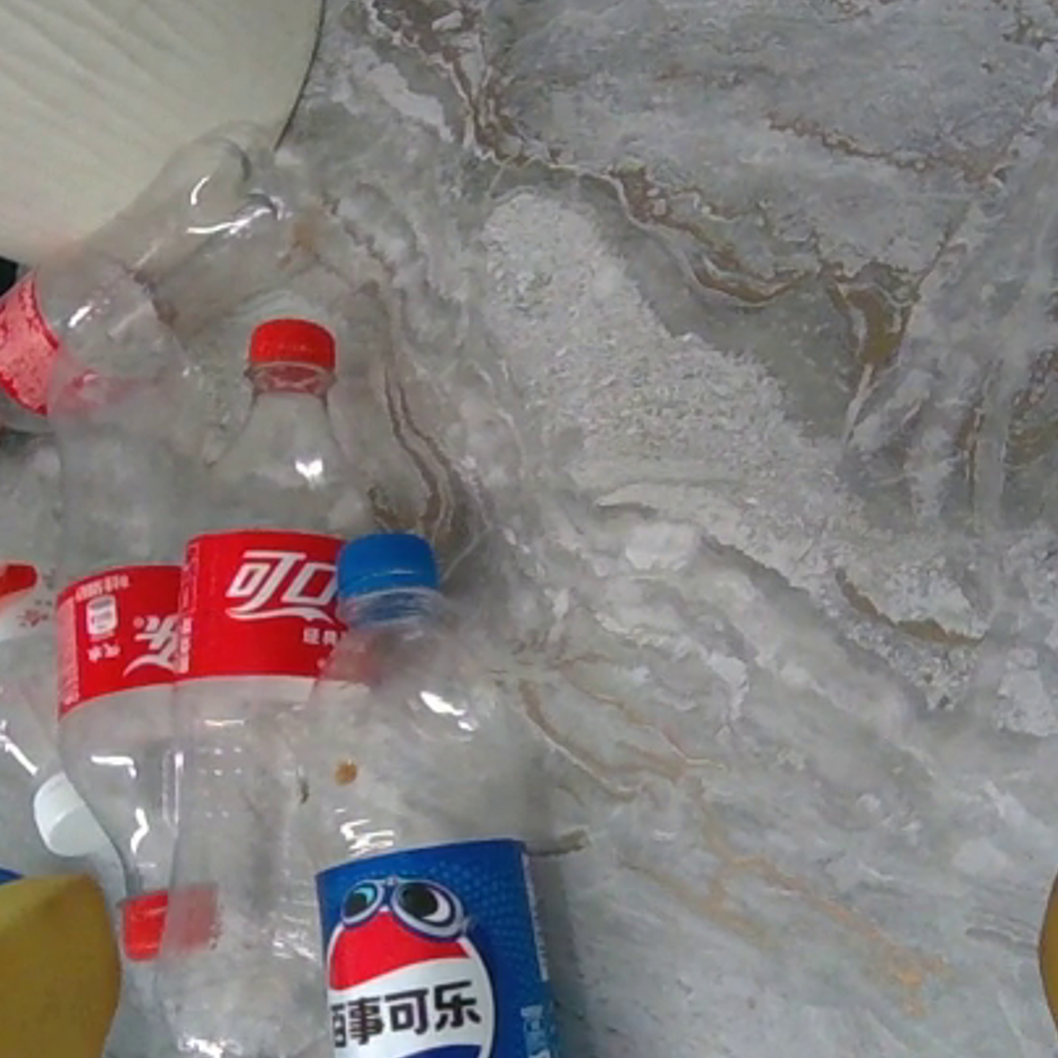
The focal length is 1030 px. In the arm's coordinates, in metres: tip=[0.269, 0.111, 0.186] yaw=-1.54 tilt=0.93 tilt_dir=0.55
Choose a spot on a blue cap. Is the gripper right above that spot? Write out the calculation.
Blue cap: at (375, 561)
Where the gripper would land: (1004, 891)
Offset right in the picture ≈ -0.154 m
Offset up in the picture ≈ 0.096 m
Picture right, in the arm's axes = (cos(yaw), sin(yaw)) = (cos(-1.54), sin(-1.54)) = (0.031, -1.000)
Picture up, in the arm's axes = (-sin(yaw), cos(yaw)) = (1.000, 0.031)
Move = offset right × picture right + offset up × picture up = -0.154 × (0.031, -1.000) + 0.096 × (1.000, 0.031) = (0.091, 0.157) m
New position = tip + move = (0.269, 0.111) + (0.091, 0.157) = (0.360, 0.268) m
Distance to move = √(0.091² + 0.157²) = 0.181 m
Lined up (within 0.02 m)? 0.181 ≥ 0.02, so no
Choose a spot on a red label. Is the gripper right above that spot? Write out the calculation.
Red label: at (121, 611)
Where the gripper would land: (1004, 891)
Offset right in the picture ≈ -0.261 m
Offset up in the picture ≈ 0.095 m
Picture right, in the arm's axes = (cos(yaw), sin(yaw)) = (cos(-1.54), sin(-1.54)) = (0.031, -1.000)
Picture up, in the arm's axes = (-sin(yaw), cos(yaw)) = (1.000, 0.031)
Move = offset right × picture right + offset up × picture up = -0.261 × (0.031, -1.000) + 0.095 × (1.000, 0.031) = (0.087, 0.264) m
New position = tip + move = (0.269, 0.111) + (0.087, 0.264) = (0.356, 0.375) m
Distance to move = √(0.087² + 0.264²) = 0.278 m
Lined up (within 0.02 m)? 0.278 ≥ 0.02, so no
